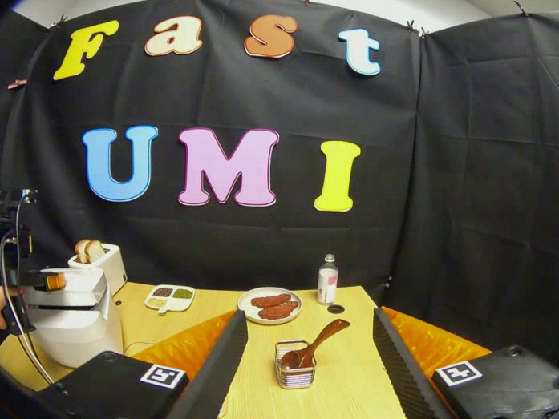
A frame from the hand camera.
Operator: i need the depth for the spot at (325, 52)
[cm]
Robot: 87.2 cm
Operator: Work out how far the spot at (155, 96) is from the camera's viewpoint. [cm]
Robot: 81.4 cm
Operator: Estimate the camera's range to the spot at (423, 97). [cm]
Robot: 94.3 cm
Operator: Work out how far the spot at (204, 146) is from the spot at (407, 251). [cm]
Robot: 94.7 cm
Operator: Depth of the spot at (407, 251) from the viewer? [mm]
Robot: 994 mm
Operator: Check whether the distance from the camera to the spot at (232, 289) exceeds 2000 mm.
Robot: no
